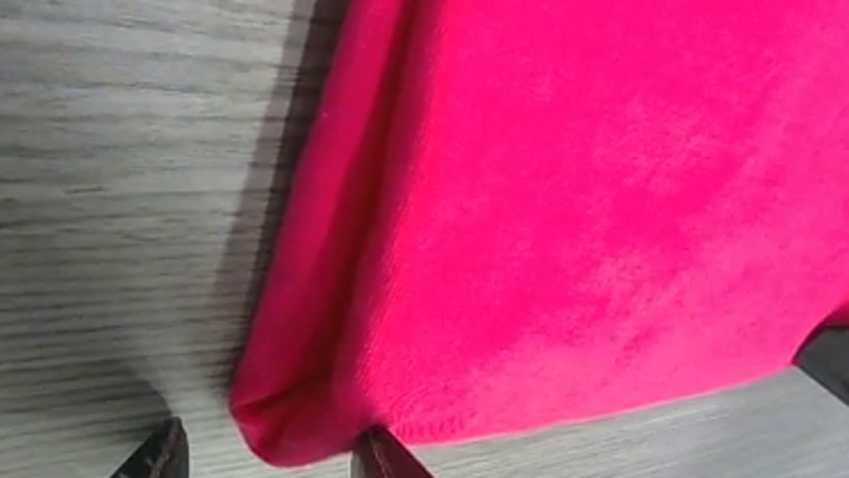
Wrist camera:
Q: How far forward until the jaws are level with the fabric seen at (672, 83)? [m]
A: 0.051
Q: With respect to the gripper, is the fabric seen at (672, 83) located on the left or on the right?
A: right
